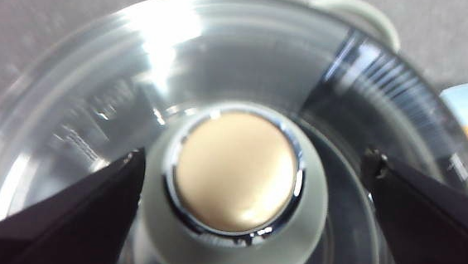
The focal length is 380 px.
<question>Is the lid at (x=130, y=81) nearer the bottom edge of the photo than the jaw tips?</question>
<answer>No.</answer>
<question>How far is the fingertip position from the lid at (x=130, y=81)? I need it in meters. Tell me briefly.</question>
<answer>The lid at (x=130, y=81) is located 0.114m from the end effector's fingertips.</answer>
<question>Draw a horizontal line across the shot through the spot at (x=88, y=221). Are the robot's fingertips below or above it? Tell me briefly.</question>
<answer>The robot's fingertips appear above the spot at (x=88, y=221) in the shot.</answer>
